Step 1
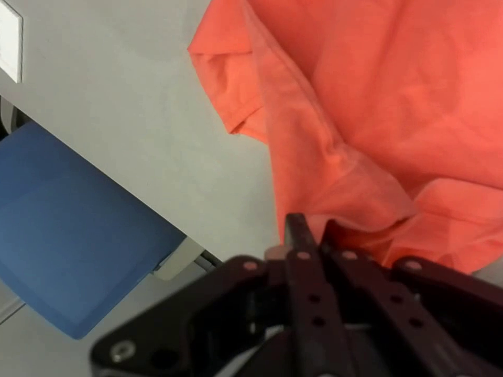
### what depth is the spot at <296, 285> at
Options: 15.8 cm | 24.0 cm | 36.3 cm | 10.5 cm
10.5 cm

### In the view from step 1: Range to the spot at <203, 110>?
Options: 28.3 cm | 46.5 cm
46.5 cm

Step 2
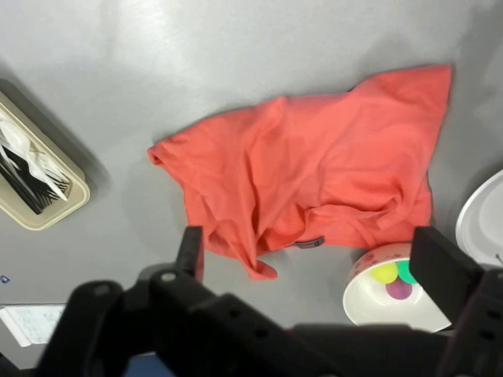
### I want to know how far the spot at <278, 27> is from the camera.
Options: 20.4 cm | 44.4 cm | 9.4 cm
44.4 cm

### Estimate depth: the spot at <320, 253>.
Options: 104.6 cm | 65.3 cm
65.3 cm

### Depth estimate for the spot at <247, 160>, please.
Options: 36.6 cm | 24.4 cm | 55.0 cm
55.0 cm

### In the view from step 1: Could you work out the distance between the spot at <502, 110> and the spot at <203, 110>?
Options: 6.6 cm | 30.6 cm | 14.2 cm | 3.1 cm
30.6 cm

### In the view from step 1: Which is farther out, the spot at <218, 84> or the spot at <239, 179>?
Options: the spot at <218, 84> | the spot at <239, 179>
the spot at <239, 179>

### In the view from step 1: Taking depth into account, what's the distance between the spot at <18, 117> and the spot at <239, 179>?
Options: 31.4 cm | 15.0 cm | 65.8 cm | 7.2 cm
65.8 cm

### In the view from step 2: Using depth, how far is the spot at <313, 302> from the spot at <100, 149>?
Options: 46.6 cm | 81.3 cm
46.6 cm

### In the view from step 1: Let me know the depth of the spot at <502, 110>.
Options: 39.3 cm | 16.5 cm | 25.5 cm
25.5 cm

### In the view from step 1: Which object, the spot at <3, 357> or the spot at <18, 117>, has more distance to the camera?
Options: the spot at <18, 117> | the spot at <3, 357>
the spot at <3, 357>

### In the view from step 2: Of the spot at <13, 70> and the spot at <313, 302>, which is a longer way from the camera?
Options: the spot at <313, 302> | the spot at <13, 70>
the spot at <313, 302>

